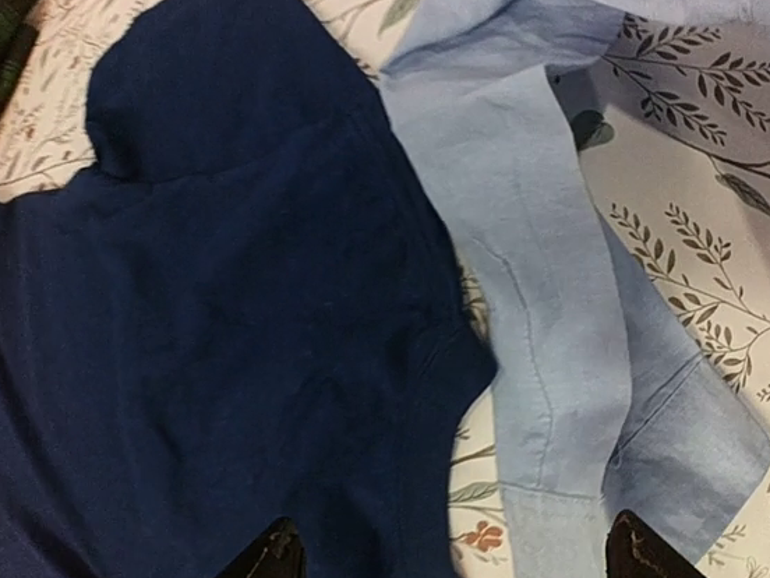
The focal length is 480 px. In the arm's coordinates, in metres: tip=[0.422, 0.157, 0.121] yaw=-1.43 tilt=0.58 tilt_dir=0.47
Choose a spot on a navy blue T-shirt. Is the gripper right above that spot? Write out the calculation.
Navy blue T-shirt: pixel (239, 345)
Where the gripper would land: (502, 445)
Gap right in the picture ≈ -0.125 m
Gap up in the picture ≈ 0.044 m
Picture right, in the arm's axes = (cos(yaw), sin(yaw)) = (cos(-1.43), sin(-1.43)) = (0.140, -0.990)
Picture up, in the arm's axes = (-sin(yaw), cos(yaw)) = (0.990, 0.140)
Move = gap right × picture right + gap up × picture up = -0.125 × (0.140, -0.990) + 0.044 × (0.990, 0.140) = (0.026, 0.130) m
New position = tip + move = (0.422, 0.157) + (0.026, 0.130) = (0.448, 0.287) m
Length of the move = √(0.026² + 0.130²) = 0.133 m
Lined up (within 0.02 m)? 0.133 ≥ 0.02, so no
